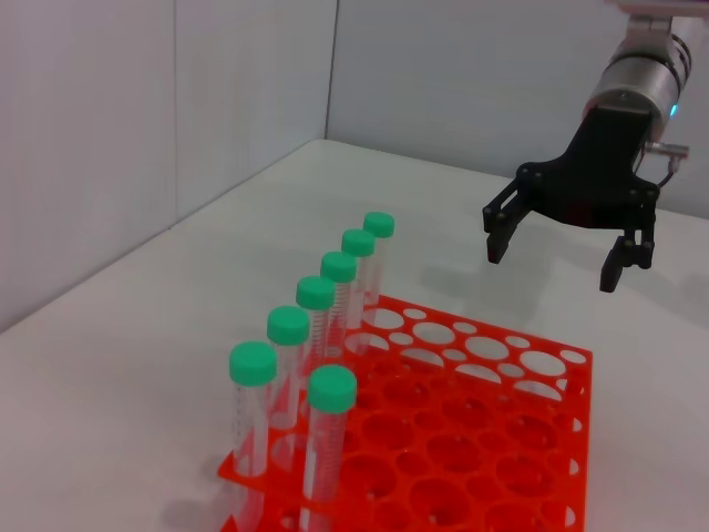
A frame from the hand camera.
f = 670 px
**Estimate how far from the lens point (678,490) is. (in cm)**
42.7cm

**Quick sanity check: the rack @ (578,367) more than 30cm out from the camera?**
yes

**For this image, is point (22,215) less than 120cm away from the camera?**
yes

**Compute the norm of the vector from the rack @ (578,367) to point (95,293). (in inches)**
14.7in

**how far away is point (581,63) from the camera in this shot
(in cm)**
85.6cm

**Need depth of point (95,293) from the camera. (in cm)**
55.0cm

